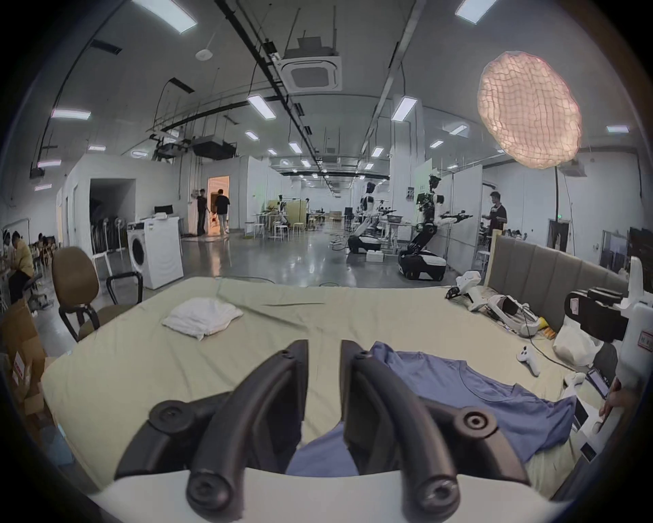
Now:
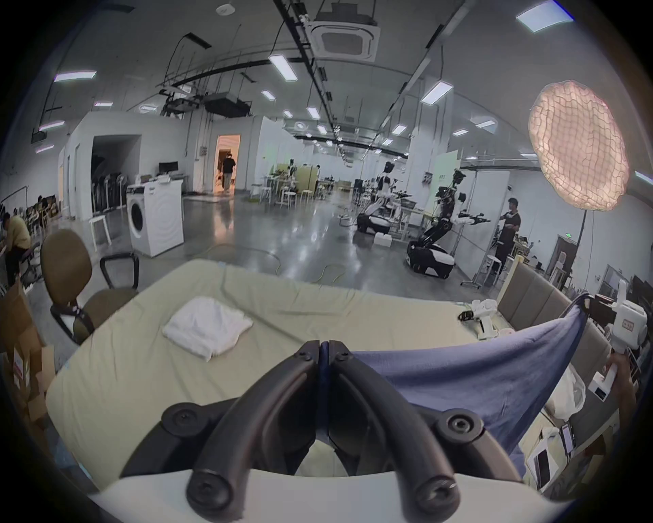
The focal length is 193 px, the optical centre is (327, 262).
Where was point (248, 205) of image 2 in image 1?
[243, 241]
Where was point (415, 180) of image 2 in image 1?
[400, 197]
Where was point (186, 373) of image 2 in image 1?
[180, 350]
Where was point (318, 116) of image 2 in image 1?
[301, 151]
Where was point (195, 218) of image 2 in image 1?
[193, 256]
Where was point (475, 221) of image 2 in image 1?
[458, 218]
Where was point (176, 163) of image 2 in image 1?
[170, 207]
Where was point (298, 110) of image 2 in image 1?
[281, 147]
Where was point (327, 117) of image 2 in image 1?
[308, 151]
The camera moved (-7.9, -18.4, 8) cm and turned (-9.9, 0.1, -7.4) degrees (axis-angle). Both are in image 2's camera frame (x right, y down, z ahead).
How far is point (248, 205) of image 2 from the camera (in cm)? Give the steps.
Match in image 1: (243, 241)
Lens distortion: too large to triangulate
Depth by eye ≈ 483.8 cm
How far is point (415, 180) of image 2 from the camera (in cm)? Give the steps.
Match in image 1: (400, 197)
Lens distortion: too large to triangulate
Depth by eye ≈ 501.0 cm
